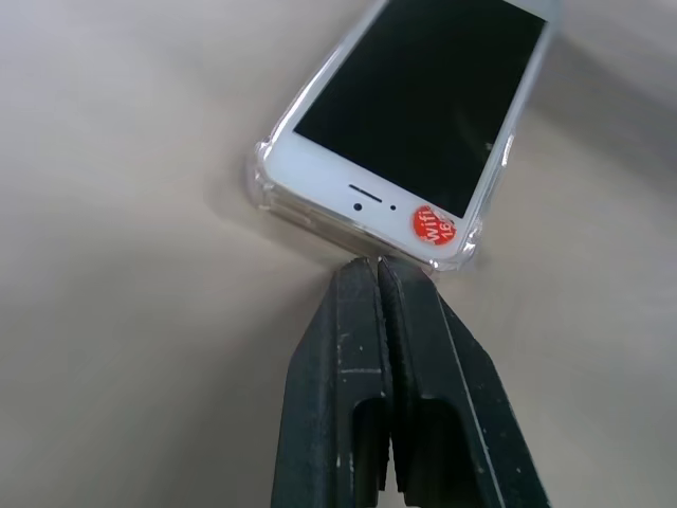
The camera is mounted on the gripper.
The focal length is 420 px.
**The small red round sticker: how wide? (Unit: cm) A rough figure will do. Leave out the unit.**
1

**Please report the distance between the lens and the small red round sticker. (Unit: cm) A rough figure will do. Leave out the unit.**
10

